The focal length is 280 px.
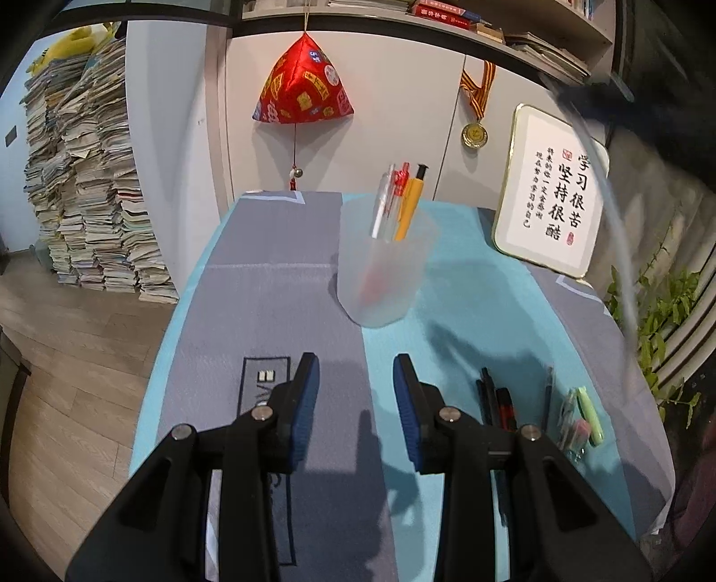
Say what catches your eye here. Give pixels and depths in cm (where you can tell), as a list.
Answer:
- frosted pen cup [385, 264]: 19.6 cm
- green highlighter [589, 410]
- medal [475, 134]: 52.9 cm
- red pyramid ornament [304, 85]: 34.6 cm
- framed calligraphy board [553, 193]: 31.8 cm

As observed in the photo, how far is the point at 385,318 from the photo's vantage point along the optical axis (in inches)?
9.47

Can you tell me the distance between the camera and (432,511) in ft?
0.44

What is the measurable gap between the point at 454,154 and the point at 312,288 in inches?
21.00

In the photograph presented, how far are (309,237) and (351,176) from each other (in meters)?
0.36

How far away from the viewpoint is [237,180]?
0.60 m

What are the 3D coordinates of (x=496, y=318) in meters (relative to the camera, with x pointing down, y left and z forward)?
(0.029, -0.147, 0.271)

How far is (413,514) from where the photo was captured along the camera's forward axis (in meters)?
0.13

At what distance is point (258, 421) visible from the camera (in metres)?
0.07

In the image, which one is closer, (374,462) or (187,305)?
(374,462)

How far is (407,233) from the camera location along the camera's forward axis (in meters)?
0.23

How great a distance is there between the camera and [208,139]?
463 mm

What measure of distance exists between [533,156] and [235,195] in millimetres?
662

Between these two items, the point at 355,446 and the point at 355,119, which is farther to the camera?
the point at 355,119

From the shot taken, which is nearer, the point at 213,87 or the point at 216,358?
the point at 216,358

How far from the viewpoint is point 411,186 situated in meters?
0.21

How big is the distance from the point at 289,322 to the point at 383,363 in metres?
0.09

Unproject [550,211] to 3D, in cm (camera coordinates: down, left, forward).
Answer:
(-12.1, -28.6, 32.8)
